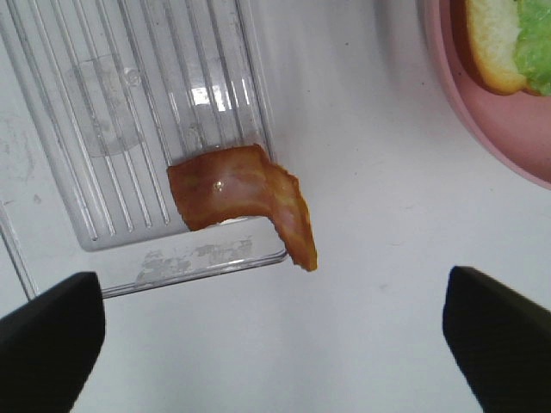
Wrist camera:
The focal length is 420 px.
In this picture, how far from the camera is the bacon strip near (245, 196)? It's roughly 244 mm from the lens.
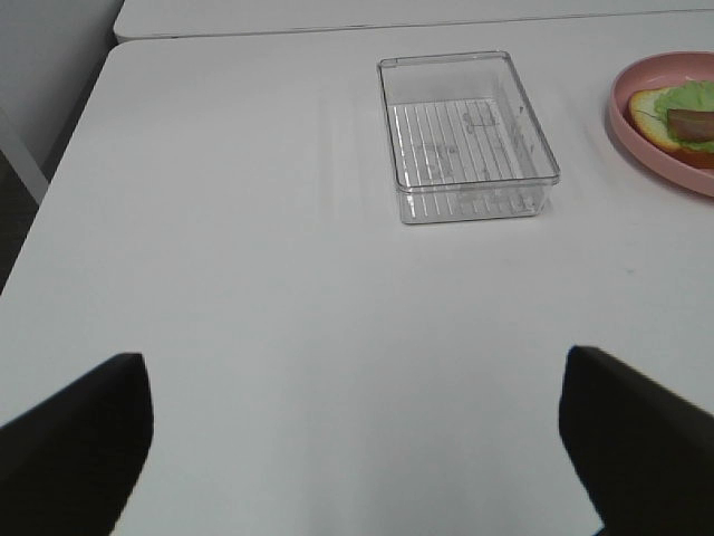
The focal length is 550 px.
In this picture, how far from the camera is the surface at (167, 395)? It's roughly 383 mm from the lens.
